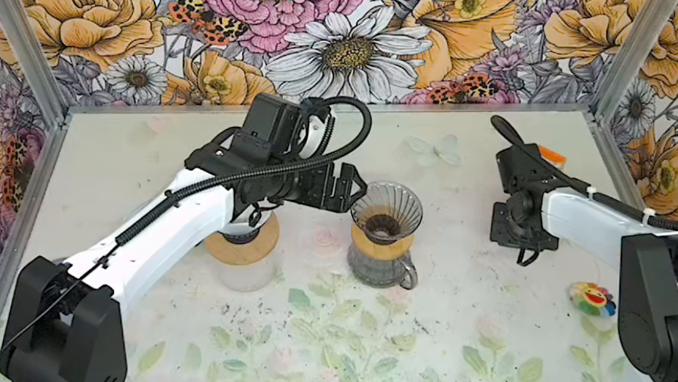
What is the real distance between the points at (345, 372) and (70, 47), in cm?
82.1
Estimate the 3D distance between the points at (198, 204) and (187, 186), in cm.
2.2
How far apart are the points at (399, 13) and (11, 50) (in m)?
0.747
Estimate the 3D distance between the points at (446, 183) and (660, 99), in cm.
43.3
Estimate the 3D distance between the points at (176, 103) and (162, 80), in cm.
6.8
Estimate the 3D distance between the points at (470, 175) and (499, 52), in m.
0.266
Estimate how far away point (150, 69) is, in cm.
121.0
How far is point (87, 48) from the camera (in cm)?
116.1
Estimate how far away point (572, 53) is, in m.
1.183
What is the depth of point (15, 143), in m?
1.123
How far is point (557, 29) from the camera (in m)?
1.136
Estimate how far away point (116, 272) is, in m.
0.491
